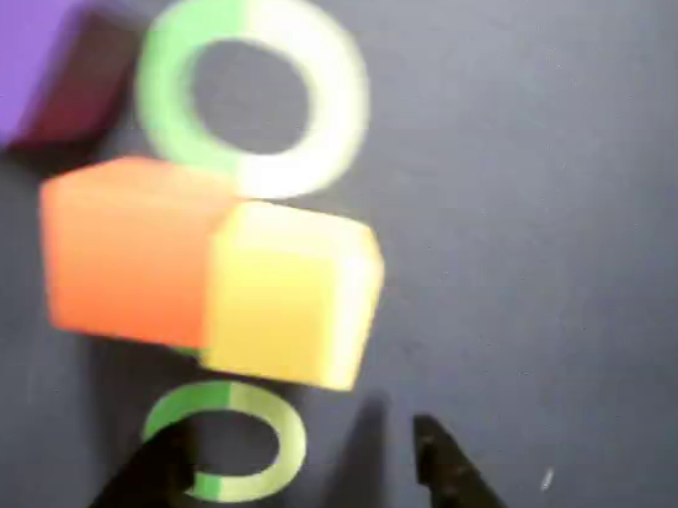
pixel column 442, row 273 observed depth (inches): 3.7
camera depth of pixel column 672, row 308 (inches): 3.8
pixel column 548, row 332 camera distance (inches): 3.9
straight-line distance pixel column 343, row 169 to pixel column 672, row 308 (inches): 3.2
pixel column 610, row 263 observed depth (inches): 3.6
distance camera to pixel column 192, row 51 (inches): 3.3
pixel column 172, row 126 observed depth (inches): 3.5
est. distance pixel column 548, row 332 to pixel column 192, row 51 (inches): 3.8
